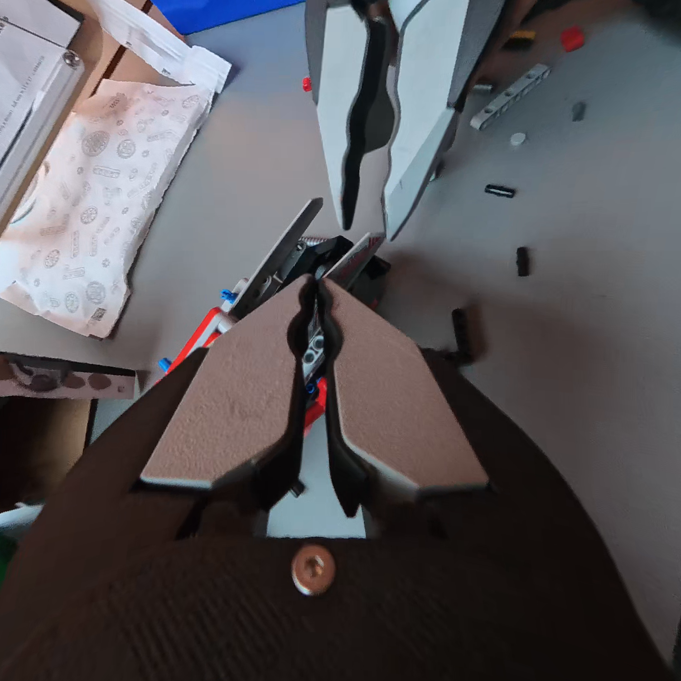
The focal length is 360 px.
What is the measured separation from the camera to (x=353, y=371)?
89 millimetres

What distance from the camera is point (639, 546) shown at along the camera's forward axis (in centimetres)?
17.0

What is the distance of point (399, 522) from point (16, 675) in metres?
0.051

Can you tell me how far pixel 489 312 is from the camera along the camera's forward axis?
20.9cm

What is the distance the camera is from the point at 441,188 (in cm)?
23.5

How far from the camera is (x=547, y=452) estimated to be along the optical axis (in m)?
0.188

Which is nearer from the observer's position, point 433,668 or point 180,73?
point 433,668

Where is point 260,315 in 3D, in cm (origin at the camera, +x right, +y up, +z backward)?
(-2.4, 0.8, -10.6)

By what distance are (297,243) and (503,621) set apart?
159 mm

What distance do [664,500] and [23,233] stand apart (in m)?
0.504

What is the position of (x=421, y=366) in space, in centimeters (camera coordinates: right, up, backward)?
(1.9, -0.5, -9.2)

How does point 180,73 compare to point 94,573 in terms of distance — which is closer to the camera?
point 94,573

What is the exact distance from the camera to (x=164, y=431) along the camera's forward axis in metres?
0.073

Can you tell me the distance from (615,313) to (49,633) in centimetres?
23.2

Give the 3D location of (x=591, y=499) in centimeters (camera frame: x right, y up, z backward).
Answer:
(11.2, -7.0, -17.9)

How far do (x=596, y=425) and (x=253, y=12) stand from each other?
44.7 centimetres

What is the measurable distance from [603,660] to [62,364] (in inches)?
10.63

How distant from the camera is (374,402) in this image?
3.23 inches

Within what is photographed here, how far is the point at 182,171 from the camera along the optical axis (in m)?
0.316

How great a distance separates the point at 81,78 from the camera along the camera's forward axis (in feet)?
0.977
